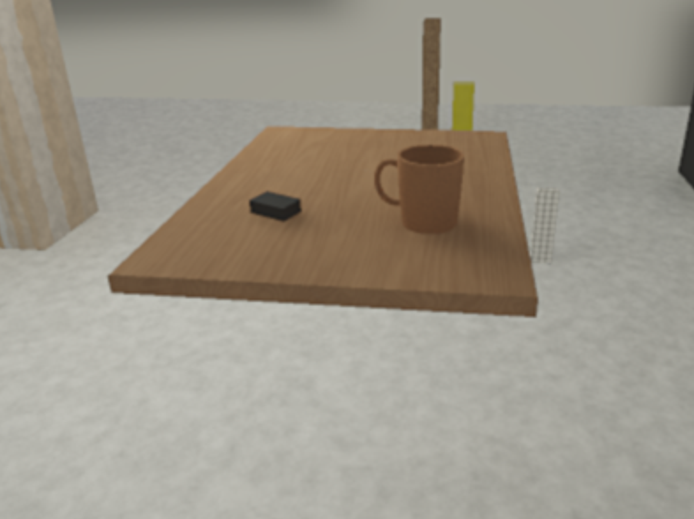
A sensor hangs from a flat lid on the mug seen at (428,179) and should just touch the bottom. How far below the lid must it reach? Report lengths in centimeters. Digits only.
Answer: 10.3
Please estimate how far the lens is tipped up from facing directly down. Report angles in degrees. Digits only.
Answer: 62
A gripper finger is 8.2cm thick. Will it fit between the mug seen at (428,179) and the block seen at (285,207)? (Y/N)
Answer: Y
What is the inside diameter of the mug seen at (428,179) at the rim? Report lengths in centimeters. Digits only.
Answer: 9.0
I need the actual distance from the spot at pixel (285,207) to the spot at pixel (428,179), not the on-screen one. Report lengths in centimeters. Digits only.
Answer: 23.5
